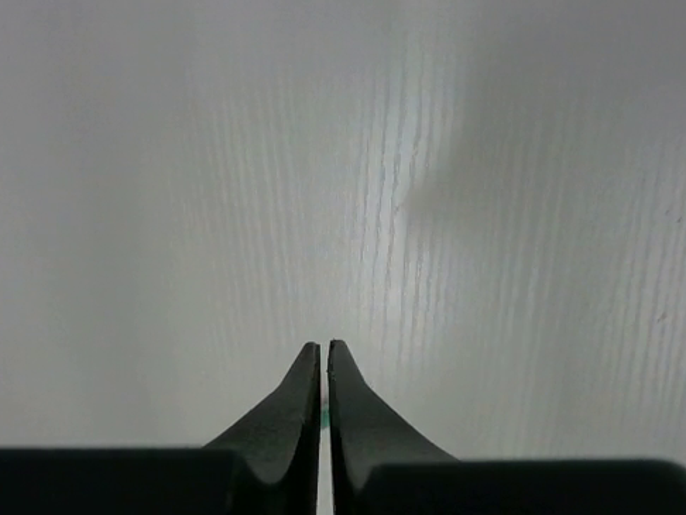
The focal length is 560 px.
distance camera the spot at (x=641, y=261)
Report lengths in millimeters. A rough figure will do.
192

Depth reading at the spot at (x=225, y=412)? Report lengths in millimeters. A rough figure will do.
267

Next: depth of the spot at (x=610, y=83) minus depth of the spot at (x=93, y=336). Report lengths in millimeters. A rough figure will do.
-96

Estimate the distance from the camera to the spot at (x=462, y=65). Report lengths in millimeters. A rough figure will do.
187

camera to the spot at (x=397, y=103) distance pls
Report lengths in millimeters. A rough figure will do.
196

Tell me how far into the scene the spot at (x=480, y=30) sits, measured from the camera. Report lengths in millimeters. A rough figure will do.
182

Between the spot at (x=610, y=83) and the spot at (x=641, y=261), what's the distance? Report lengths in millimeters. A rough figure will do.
61

